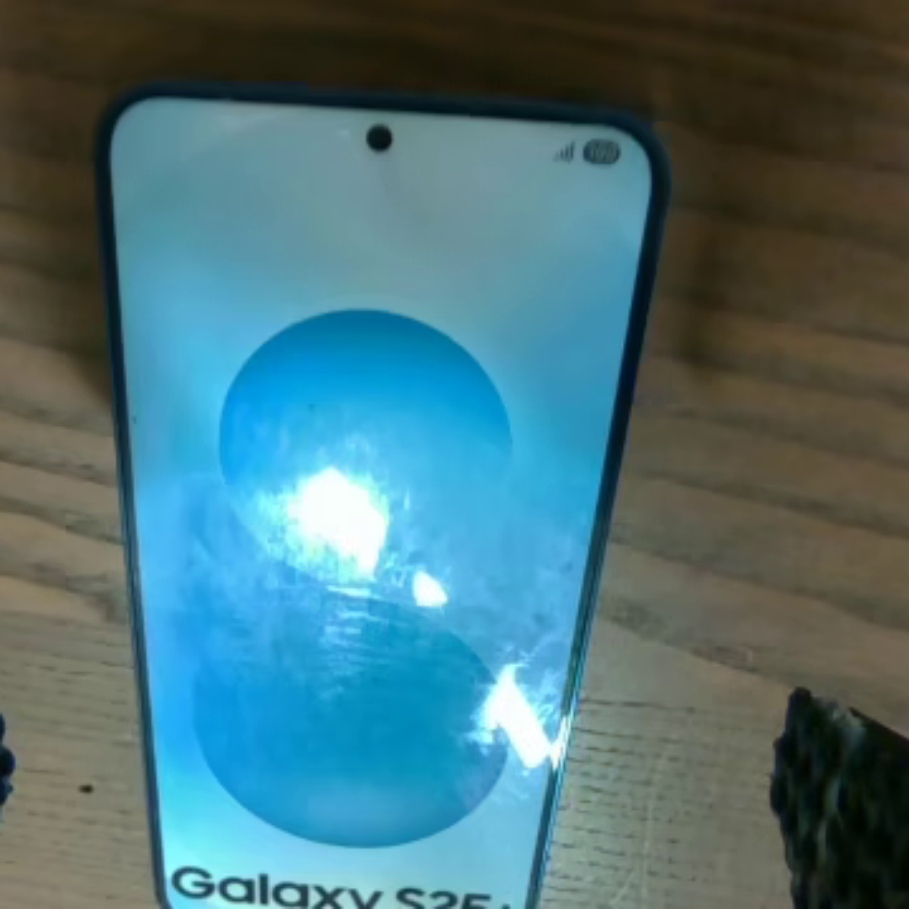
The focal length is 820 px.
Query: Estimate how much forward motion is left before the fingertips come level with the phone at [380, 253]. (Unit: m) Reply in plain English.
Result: It's 0.040 m.
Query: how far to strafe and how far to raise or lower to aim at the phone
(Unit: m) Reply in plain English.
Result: Shift it 0.001 m to the left and 0.048 m up.
